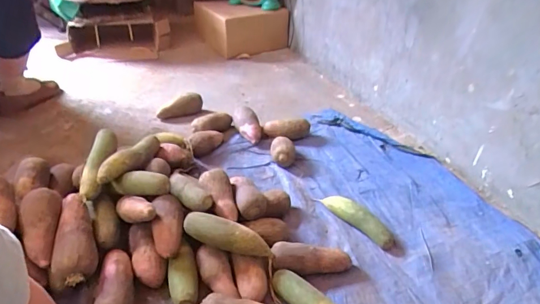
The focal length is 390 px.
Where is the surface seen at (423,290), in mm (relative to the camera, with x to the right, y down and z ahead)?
(324, 292, 814)

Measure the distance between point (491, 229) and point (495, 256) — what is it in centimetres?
8.5

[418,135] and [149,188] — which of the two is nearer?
[149,188]

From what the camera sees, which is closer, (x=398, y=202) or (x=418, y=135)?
(x=398, y=202)

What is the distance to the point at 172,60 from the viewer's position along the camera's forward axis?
156.4 cm

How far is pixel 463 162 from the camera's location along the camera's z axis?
1.105 meters

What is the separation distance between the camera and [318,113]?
1370 mm

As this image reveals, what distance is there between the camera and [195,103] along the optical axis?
1.242 m

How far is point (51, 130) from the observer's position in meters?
1.123

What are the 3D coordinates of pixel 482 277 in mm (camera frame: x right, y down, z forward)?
(465, 273, 842)

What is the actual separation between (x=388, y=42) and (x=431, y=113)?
10.81 inches

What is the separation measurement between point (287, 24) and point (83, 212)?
1.249 m

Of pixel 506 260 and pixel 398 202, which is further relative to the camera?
pixel 398 202

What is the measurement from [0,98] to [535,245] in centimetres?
147.9

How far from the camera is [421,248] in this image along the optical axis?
89.9 cm

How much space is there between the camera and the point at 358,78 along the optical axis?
143.8cm

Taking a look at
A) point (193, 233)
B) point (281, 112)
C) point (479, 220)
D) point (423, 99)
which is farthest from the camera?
point (281, 112)

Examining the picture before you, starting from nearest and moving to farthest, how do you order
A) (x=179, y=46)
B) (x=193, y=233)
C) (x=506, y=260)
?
1. (x=193, y=233)
2. (x=506, y=260)
3. (x=179, y=46)

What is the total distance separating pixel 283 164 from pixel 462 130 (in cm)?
51.7

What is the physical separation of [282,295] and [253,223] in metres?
0.173

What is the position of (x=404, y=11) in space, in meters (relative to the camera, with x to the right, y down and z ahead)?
(0.407, -0.425, 1.165)

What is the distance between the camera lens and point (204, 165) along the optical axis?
1.093 metres

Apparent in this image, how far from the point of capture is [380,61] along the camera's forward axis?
131.2cm
